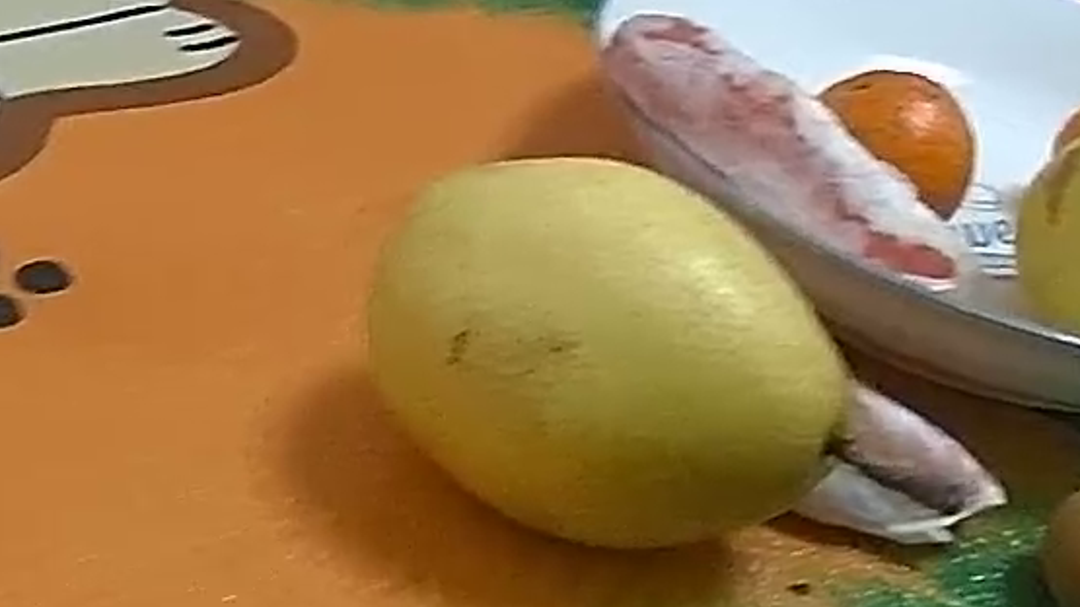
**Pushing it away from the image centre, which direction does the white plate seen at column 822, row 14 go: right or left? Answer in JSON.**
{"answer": "right"}

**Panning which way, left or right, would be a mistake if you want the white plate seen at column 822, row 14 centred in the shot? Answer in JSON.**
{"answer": "left"}

